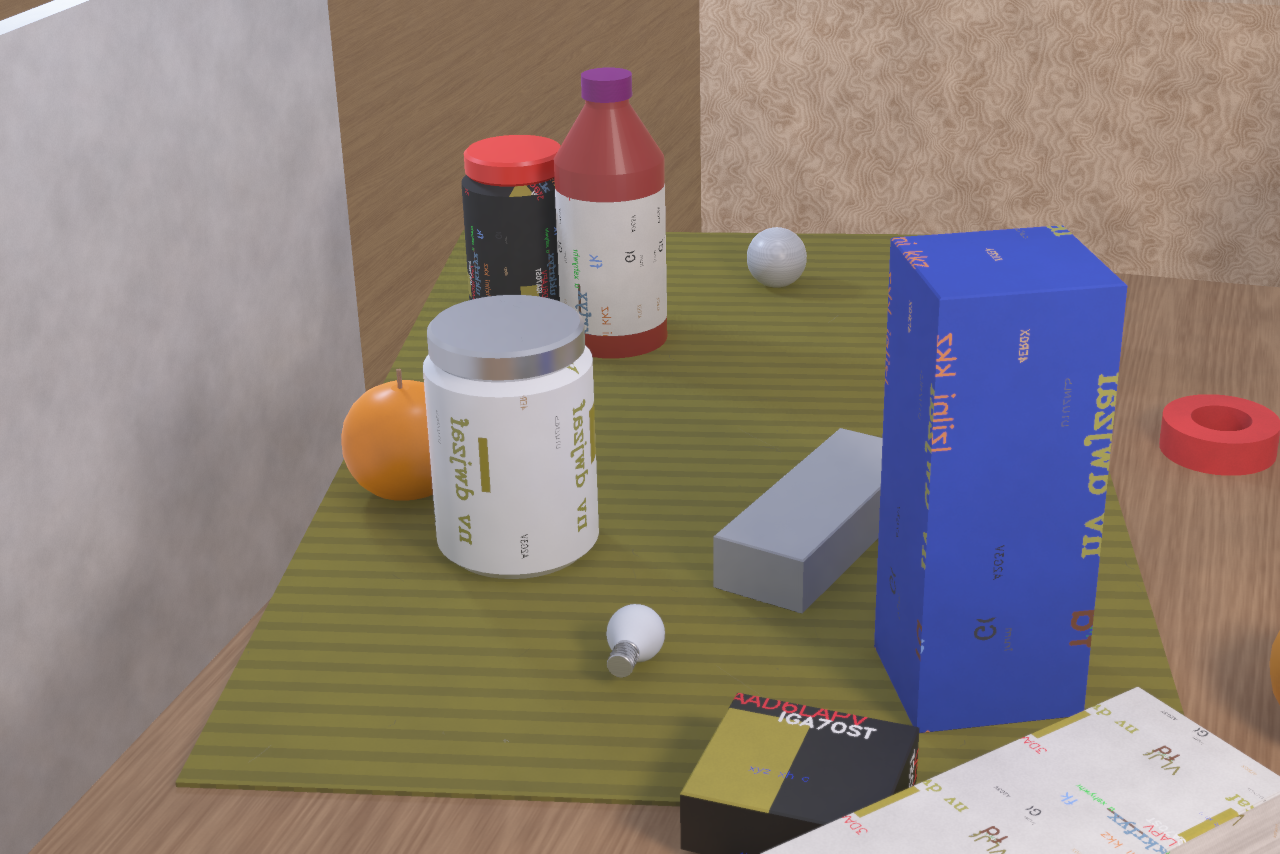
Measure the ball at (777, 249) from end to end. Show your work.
Actual span ≈ 3.9 cm
Edges: (777, 227), (777, 287)
Apparent span = 287 - 227 = 60 px
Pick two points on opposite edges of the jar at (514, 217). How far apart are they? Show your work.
Actual span ≈ 5.7 cm
Edges: (464, 217), (555, 218)
Apparent span = sqrt((555 - 464)^2 + (218 - 217)^2) = 91 px
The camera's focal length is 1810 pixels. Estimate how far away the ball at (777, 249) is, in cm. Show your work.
Distance = focal length * actual span / apparent span = 1810 * 3.9 / 60 = 117.7 cm
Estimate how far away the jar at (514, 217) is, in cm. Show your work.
Distance = focal length * actual span / apparent span = 1810 * 5.7 / 91 = 113.4 cm
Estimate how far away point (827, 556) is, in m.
0.850
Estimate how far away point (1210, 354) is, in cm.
110.0
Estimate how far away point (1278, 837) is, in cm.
61.0
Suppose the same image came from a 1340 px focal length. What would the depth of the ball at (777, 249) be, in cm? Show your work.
Distance = focal length * actual span / apparent span = 1340 * 3.9 / 60 = 87.1 cm
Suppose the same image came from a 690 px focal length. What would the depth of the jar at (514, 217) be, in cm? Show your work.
Distance = focal length * actual span / apparent span = 690 * 5.7 / 91 = 43.2 cm
